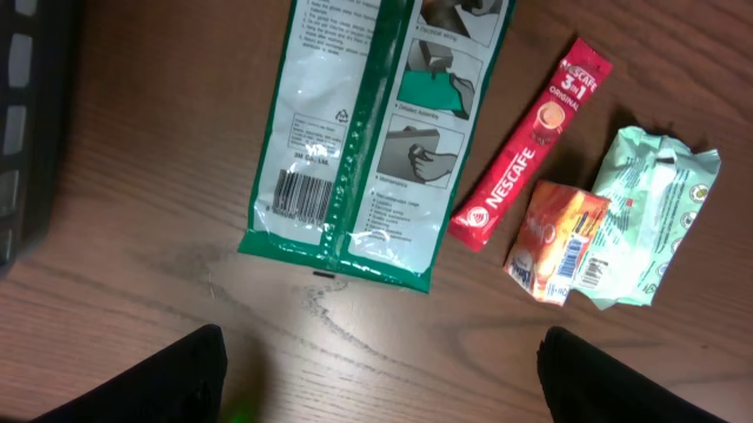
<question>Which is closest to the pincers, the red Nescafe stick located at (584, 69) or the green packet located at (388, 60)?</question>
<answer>green packet</answer>
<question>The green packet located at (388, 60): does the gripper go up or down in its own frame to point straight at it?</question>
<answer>up</answer>
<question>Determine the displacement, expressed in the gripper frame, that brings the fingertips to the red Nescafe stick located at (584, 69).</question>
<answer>5.4 inches to the right; 1.8 inches up; 7.8 inches forward</answer>
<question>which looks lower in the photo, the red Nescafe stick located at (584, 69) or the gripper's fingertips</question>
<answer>the gripper's fingertips</answer>
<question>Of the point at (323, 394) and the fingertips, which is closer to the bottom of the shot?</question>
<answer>the point at (323, 394)</answer>
